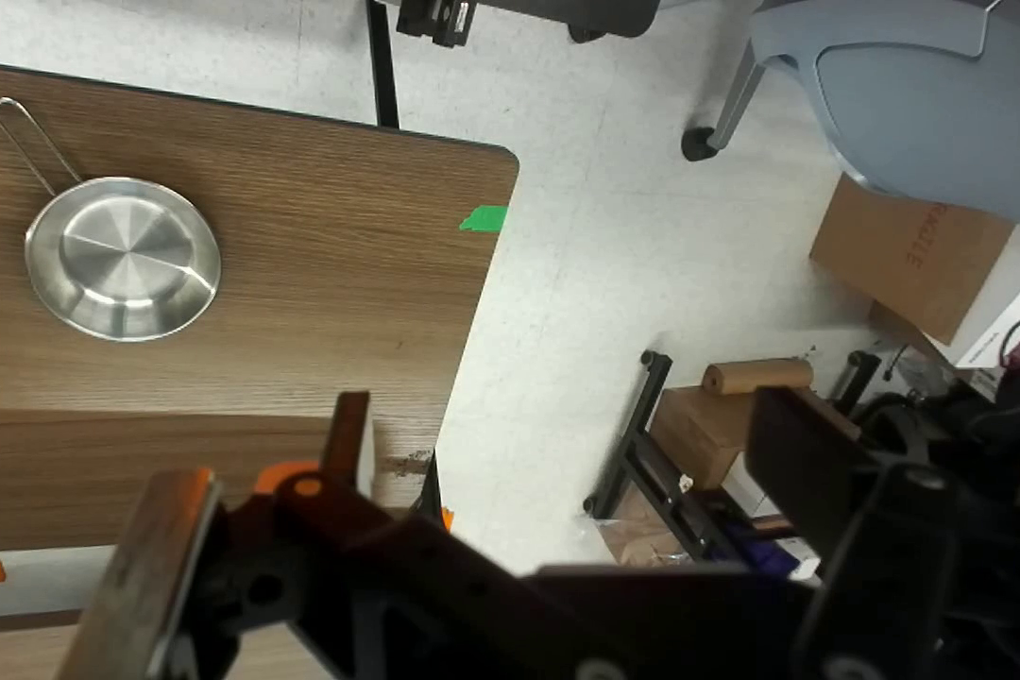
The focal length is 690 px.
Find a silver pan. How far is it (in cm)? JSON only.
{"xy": [123, 260], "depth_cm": 53.6}
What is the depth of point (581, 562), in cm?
198.3
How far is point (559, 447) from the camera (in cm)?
172.1
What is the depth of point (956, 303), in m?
1.280
